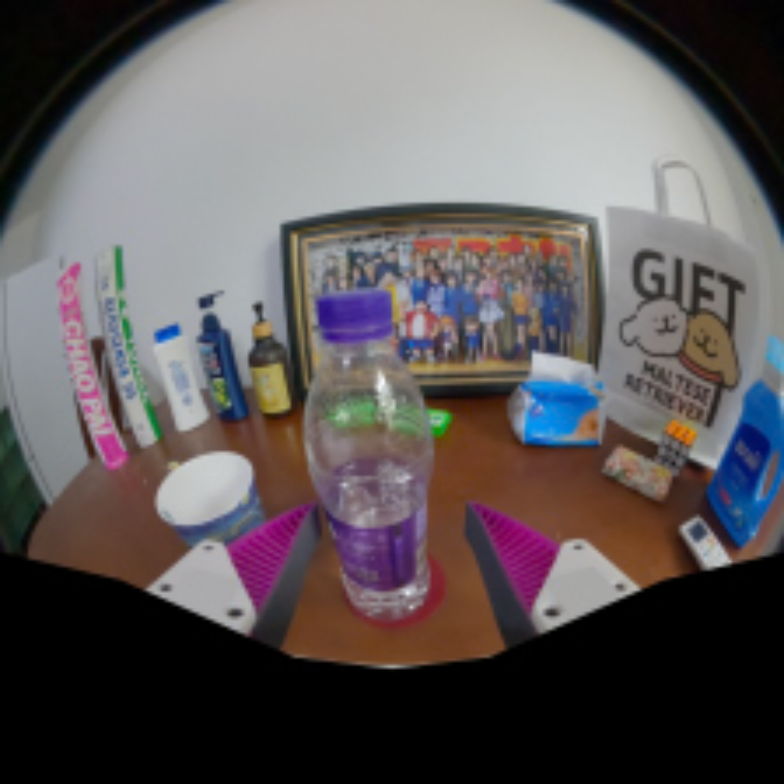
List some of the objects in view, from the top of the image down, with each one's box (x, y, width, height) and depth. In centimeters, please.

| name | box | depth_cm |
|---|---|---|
| framed group photo | [280, 203, 322, 193] | 50.3 |
| blue detergent bottle | [196, 290, 52, 130] | 46.2 |
| amber pump bottle | [248, 301, 46, 115] | 48.1 |
| white bottle | [154, 326, 56, 104] | 49.0 |
| blue tissue pack | [511, 382, 91, 62] | 37.7 |
| red round coaster | [343, 556, 101, 70] | 23.3 |

